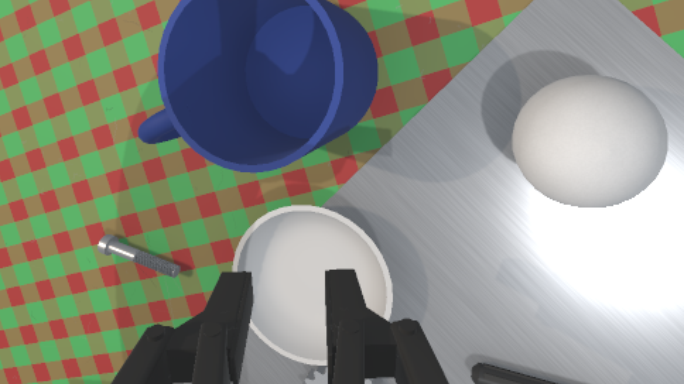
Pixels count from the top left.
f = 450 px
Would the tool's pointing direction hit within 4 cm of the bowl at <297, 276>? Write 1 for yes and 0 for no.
0
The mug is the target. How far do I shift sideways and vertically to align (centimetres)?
Left 2.1 cm and up 4.3 cm
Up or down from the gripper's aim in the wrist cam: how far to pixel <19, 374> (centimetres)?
Down 18.8 cm
